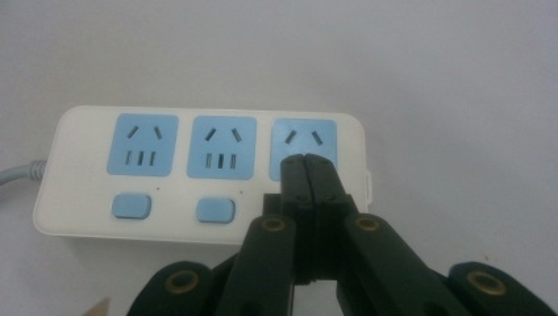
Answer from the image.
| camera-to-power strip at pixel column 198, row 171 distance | 14.6 centimetres |
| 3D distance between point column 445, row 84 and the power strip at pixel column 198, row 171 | 17.0 centimetres |
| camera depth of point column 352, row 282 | 6.9 centimetres |
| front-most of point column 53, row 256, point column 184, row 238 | Point column 184, row 238 |
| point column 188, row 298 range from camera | 5.3 centimetres |
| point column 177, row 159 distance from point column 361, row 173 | 9.5 centimetres |
